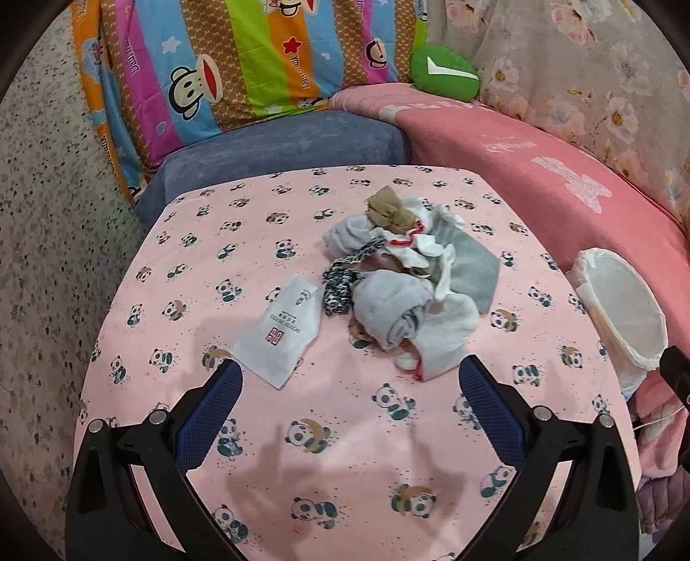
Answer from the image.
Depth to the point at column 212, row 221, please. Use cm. Roughly 38.1 centimeters from the viewpoint.
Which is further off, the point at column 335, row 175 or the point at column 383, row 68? The point at column 383, row 68 lies farther out.
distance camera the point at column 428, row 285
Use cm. 24.3 centimeters, roughly.
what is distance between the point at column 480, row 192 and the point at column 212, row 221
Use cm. Around 47.4 centimeters.
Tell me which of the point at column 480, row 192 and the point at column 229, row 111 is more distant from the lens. That would be the point at column 229, row 111.
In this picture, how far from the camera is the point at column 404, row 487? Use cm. That's 15.4 centimeters.
